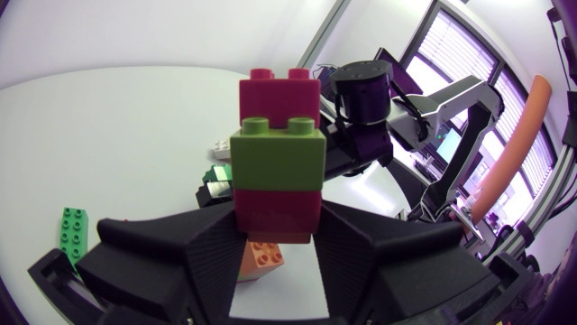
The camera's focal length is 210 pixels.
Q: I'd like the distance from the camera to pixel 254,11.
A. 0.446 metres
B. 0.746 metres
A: B. 0.746 metres
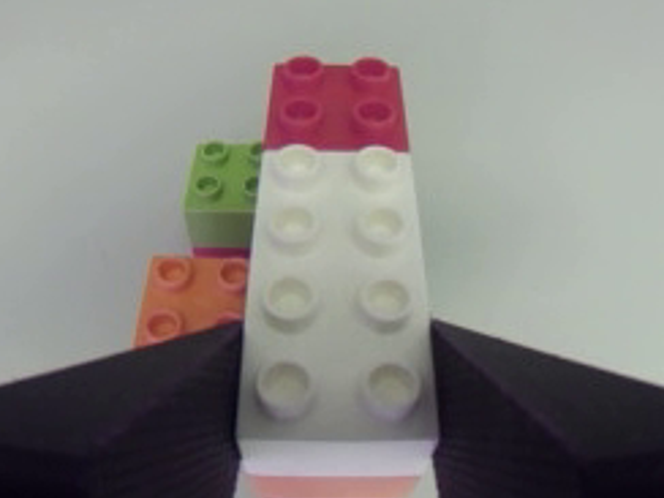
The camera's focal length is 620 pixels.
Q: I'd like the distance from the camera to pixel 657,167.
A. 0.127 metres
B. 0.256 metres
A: B. 0.256 metres
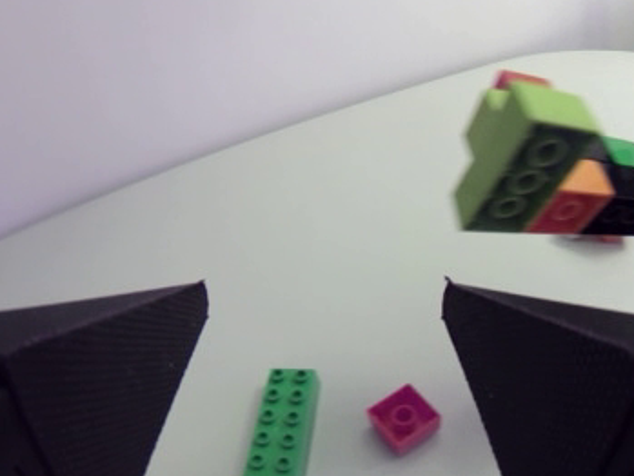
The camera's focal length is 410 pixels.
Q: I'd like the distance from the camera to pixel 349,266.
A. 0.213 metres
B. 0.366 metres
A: B. 0.366 metres
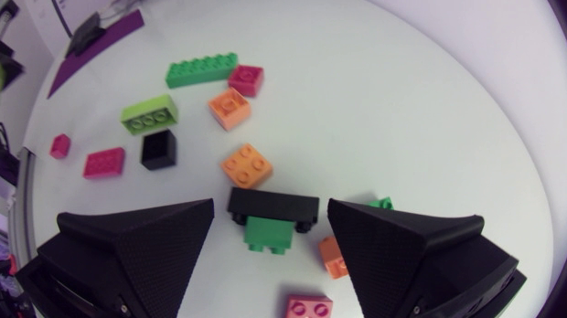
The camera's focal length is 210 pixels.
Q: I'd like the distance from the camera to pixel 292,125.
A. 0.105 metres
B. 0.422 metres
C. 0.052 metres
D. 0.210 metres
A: D. 0.210 metres
